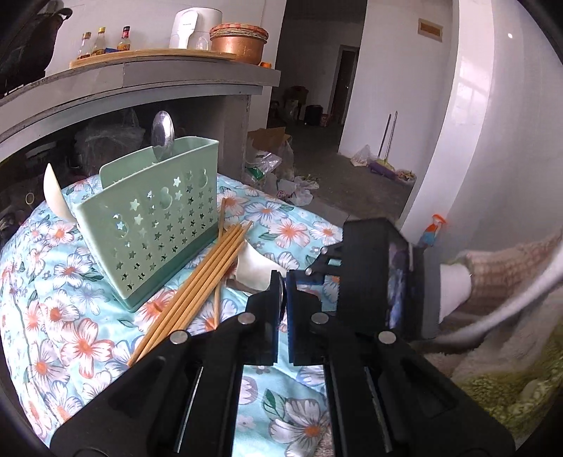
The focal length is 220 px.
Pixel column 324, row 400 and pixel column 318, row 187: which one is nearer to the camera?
pixel column 324, row 400
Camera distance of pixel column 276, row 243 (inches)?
12.5 inches
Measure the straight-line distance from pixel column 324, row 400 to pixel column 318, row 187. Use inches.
65.4 inches
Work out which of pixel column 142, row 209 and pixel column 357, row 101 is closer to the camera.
pixel column 142, row 209
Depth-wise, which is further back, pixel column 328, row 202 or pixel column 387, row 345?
pixel column 328, row 202
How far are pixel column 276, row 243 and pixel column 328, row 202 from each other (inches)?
51.3 inches
